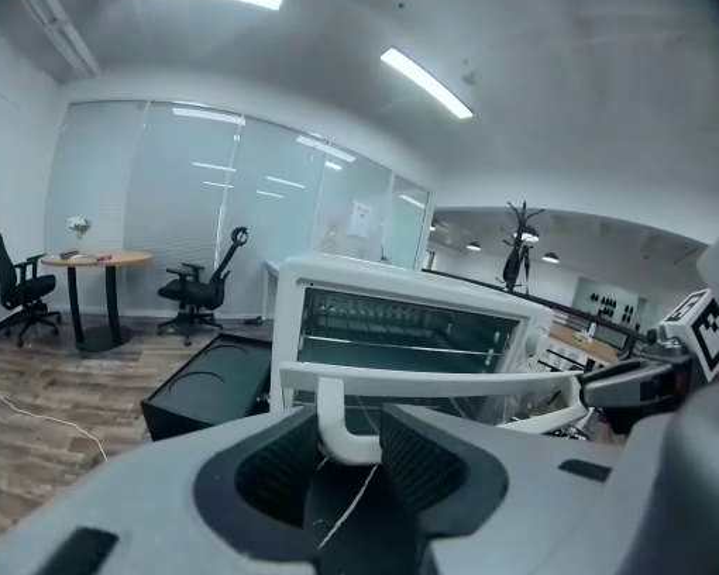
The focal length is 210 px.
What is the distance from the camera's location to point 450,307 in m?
0.250

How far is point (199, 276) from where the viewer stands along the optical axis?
6.629ft

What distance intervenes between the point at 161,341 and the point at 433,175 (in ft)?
15.040

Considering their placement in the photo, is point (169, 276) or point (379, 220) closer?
point (169, 276)

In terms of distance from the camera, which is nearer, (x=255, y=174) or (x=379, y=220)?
(x=255, y=174)

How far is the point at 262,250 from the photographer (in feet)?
7.839

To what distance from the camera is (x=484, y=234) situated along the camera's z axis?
3.644 metres

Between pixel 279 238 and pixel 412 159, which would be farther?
pixel 412 159

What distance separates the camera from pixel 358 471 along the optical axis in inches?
9.49

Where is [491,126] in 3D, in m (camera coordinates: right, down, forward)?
(2.107, -2.587, 2.678)

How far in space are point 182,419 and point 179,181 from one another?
262.0cm

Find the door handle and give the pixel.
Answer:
(432, 384)

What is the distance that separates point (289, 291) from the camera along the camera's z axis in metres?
0.209

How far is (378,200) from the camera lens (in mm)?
3119

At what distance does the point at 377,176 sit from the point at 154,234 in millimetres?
2970

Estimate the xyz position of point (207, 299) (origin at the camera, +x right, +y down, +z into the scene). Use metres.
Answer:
(-1.410, 0.095, 1.709)

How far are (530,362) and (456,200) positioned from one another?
12.486 ft

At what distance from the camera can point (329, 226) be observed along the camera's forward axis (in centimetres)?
279.4
